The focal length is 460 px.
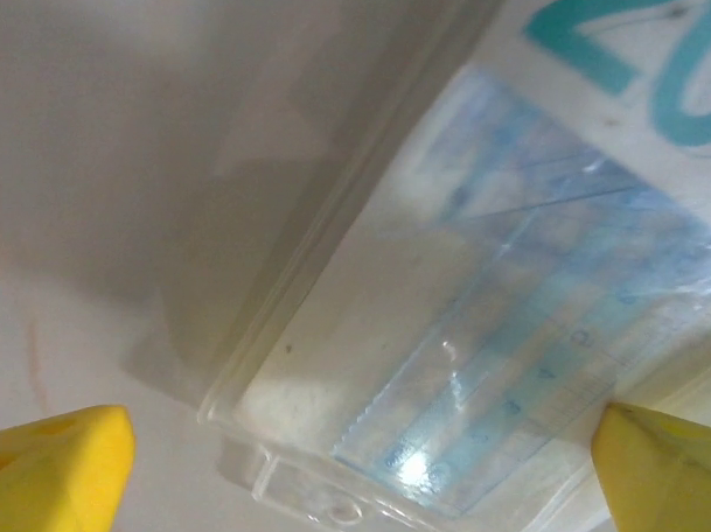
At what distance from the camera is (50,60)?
0.076 m

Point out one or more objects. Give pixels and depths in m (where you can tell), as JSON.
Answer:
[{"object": "clear plastic case", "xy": [369, 372]}, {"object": "blue ruler", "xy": [532, 337], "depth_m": 0.086}]

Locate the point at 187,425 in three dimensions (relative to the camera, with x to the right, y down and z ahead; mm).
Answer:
(-40, 38, 107)

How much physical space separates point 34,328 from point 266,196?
0.065 m

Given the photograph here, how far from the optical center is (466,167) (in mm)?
75

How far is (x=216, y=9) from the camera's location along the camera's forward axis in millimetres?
69

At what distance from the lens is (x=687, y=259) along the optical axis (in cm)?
7.7

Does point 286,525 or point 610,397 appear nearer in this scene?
point 610,397

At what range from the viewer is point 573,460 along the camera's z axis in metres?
0.097

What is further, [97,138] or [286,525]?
[286,525]

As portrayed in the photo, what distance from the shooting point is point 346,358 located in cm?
9.3

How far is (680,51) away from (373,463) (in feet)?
0.313

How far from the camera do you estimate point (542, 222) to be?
77 millimetres

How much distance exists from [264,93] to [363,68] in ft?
0.054

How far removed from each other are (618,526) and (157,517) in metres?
0.112

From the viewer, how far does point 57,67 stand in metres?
0.076

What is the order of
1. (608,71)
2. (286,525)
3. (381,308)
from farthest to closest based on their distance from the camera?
(286,525)
(381,308)
(608,71)

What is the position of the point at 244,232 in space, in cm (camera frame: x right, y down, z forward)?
(-2.1, -0.6, 8.5)
